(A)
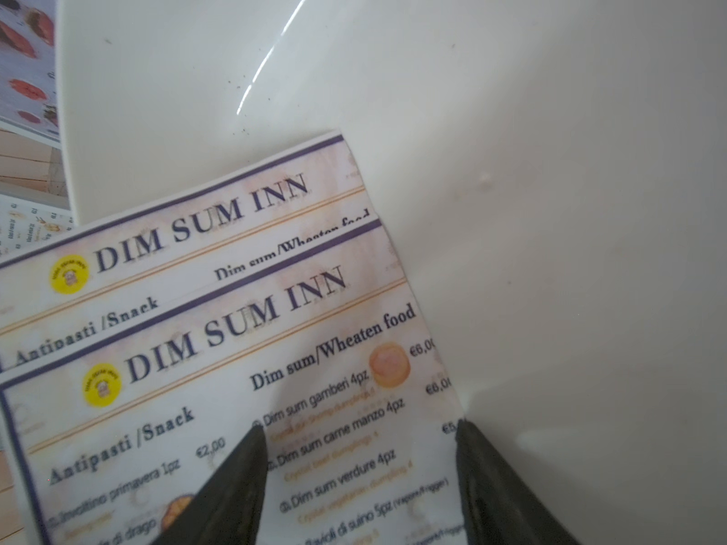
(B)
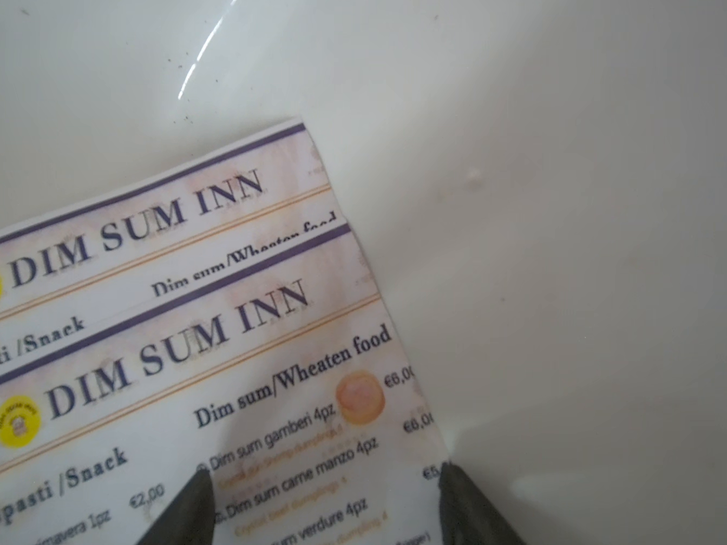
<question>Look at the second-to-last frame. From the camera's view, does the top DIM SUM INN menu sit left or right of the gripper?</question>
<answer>Left</answer>
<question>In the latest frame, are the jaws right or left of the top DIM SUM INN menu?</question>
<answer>Right</answer>
